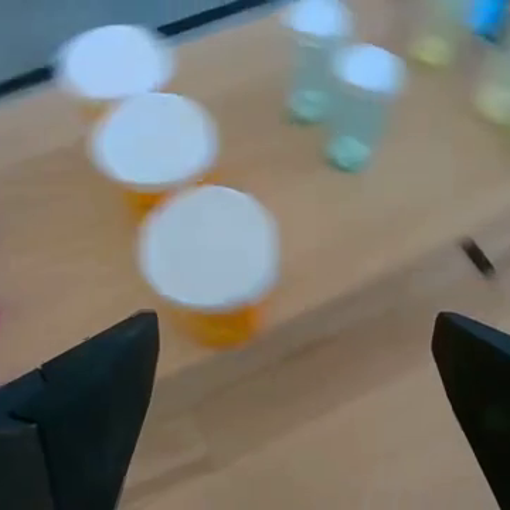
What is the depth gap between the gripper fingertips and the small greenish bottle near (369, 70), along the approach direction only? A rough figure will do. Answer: 12cm
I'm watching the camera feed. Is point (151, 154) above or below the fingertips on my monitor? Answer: Above
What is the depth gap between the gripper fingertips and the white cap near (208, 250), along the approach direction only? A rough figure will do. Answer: 5cm
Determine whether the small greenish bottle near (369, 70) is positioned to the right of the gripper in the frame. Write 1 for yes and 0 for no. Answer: 1
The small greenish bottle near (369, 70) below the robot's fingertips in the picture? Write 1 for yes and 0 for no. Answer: 0
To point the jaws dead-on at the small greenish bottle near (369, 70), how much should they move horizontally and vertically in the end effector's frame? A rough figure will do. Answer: 4cm to the right, then 7cm up
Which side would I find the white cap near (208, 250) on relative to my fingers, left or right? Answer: Left
